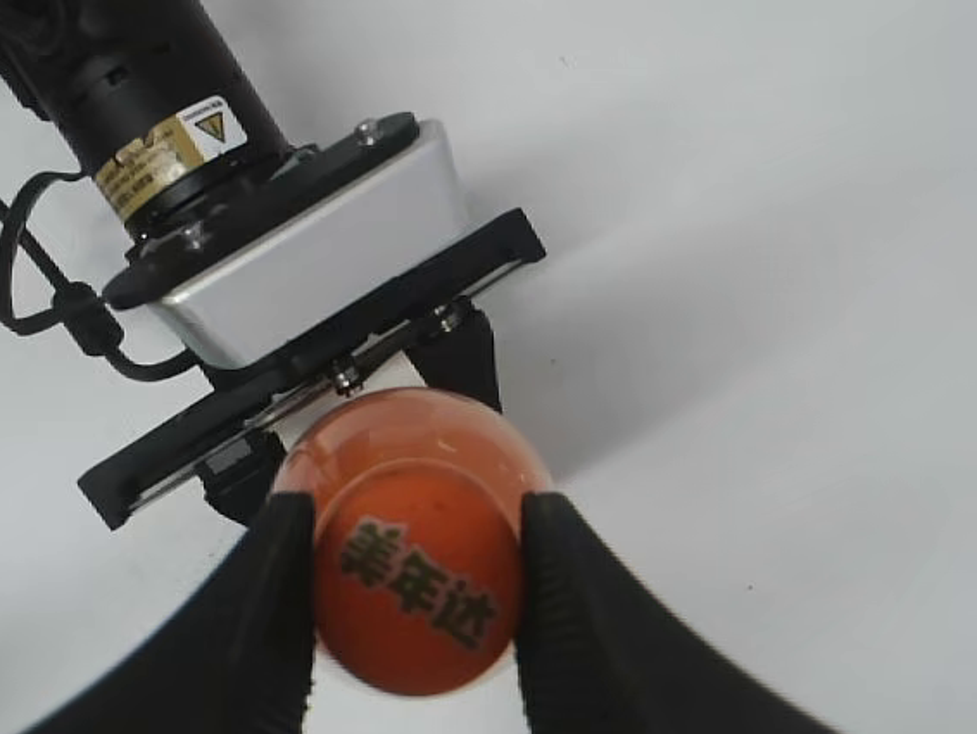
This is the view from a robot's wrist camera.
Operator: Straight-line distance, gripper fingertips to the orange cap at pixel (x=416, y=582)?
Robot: Approx. 1 cm.
